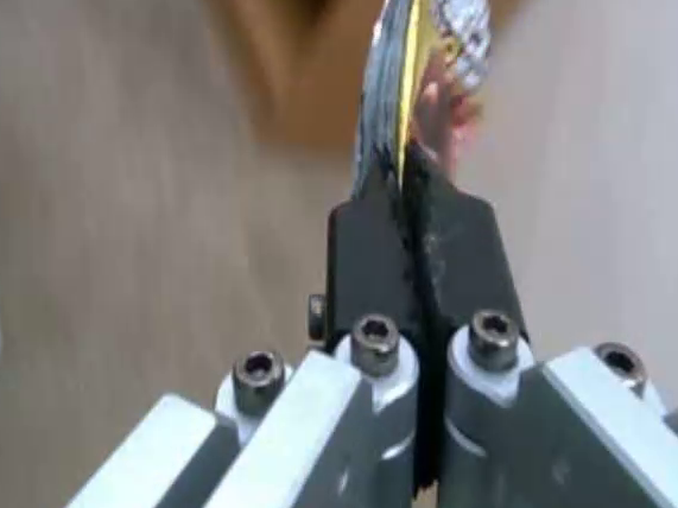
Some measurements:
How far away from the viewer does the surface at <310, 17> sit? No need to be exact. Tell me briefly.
From where the picture was taken, the surface at <310, 17> is about 0.94 m away.
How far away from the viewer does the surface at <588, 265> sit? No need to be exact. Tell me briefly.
From where the picture was taken, the surface at <588, 265> is about 0.81 m away.
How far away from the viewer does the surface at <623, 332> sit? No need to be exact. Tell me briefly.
From where the picture was taken, the surface at <623, 332> is about 0.78 m away.
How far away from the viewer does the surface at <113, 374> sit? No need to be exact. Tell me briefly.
From where the picture was taken, the surface at <113, 374> is about 0.49 m away.
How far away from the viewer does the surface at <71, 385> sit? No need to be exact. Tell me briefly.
From where the picture was taken, the surface at <71, 385> is about 0.47 m away.
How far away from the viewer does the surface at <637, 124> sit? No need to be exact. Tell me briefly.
From where the picture was taken, the surface at <637, 124> is about 0.77 m away.
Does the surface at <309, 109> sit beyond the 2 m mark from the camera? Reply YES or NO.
NO
